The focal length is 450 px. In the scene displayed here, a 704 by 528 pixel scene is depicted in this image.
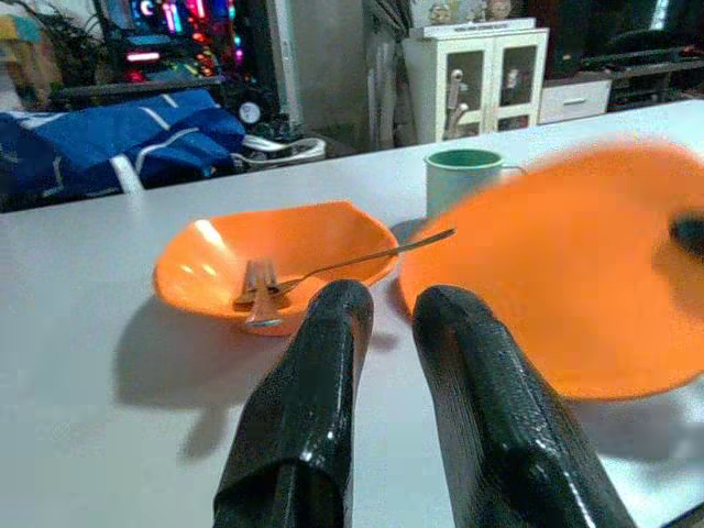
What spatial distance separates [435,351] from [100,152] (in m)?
0.746

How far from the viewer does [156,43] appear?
3.775 ft

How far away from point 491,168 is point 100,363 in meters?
0.384

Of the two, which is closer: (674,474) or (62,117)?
(674,474)

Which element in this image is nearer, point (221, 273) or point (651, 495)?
point (651, 495)

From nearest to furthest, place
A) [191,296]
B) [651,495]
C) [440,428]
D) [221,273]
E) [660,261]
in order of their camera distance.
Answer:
[440,428], [651,495], [660,261], [191,296], [221,273]

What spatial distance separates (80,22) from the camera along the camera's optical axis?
113.0 centimetres

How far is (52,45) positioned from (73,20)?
0.353 feet

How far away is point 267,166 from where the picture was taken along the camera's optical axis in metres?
0.848

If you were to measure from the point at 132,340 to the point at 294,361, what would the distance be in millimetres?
327

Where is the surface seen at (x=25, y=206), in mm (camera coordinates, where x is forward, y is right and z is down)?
(726, -545, -97)

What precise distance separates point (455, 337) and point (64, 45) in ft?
4.585

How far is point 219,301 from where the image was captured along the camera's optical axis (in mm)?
355

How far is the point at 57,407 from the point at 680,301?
0.385 metres

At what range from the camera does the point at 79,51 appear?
3.751 ft

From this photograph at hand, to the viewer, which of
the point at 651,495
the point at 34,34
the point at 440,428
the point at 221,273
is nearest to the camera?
the point at 440,428

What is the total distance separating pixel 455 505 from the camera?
0.075 meters

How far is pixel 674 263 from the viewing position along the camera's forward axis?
26.9cm

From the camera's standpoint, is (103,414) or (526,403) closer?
(526,403)

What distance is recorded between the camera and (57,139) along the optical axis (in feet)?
2.178

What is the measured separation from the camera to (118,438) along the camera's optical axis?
263mm

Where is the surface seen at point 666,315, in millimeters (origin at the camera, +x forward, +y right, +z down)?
(252, 173, 28)

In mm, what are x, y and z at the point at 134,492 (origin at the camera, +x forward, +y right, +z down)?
(231, -116, 117)
